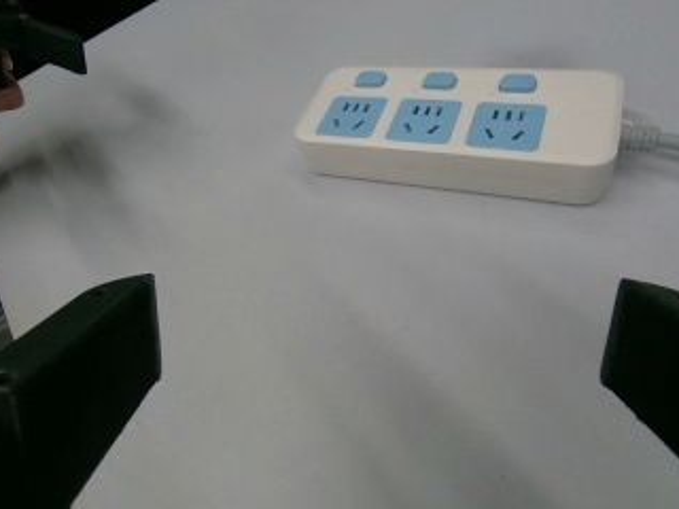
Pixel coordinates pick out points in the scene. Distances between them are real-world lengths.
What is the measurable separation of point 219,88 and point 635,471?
360 millimetres

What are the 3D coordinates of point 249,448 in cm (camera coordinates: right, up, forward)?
(-3.9, -8.5, 20.1)

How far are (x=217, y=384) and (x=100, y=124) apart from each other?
0.281 meters

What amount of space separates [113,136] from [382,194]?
0.796 feet

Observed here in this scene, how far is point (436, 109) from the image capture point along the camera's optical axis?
0.249 m

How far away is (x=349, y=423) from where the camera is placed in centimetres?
19.6

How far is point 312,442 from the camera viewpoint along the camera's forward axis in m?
0.196

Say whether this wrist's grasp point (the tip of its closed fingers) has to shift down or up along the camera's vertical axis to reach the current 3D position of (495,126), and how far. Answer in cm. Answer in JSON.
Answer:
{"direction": "up", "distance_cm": 7.1}

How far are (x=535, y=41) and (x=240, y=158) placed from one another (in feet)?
0.696

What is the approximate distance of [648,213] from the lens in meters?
0.217

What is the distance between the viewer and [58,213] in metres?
0.331

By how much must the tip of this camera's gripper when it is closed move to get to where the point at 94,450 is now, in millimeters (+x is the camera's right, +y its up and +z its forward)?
(-45, -24, -42)

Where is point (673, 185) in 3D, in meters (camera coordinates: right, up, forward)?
(0.160, 0.033, 0.222)

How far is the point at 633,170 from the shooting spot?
0.763 feet

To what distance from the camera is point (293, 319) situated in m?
0.232

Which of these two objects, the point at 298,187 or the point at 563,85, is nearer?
the point at 563,85

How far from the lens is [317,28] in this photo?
38.7cm

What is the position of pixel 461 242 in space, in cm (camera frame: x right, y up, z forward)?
(6.1, 0.6, 23.3)

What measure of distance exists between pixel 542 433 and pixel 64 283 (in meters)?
0.279

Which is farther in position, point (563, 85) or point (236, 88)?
point (236, 88)

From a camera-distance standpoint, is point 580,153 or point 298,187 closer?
point 580,153

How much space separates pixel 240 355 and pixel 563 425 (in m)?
0.145

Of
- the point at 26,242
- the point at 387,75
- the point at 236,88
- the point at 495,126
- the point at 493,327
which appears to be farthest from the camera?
the point at 236,88

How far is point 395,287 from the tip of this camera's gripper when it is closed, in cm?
11.7

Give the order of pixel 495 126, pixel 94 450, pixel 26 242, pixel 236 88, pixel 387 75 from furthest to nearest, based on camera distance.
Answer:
pixel 236 88 > pixel 26 242 > pixel 387 75 > pixel 495 126 > pixel 94 450

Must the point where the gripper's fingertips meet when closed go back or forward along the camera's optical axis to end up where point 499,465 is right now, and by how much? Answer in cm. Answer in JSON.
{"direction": "forward", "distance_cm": 6.1}

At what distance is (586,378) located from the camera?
0.601 feet
